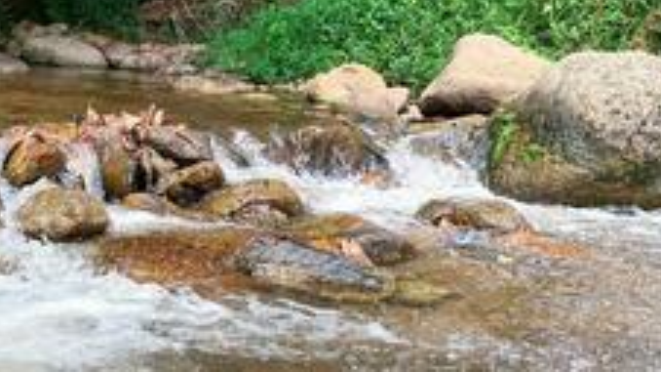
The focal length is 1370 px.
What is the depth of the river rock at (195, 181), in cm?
734.8
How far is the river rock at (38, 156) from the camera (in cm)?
718.0
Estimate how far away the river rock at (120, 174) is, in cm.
739.1
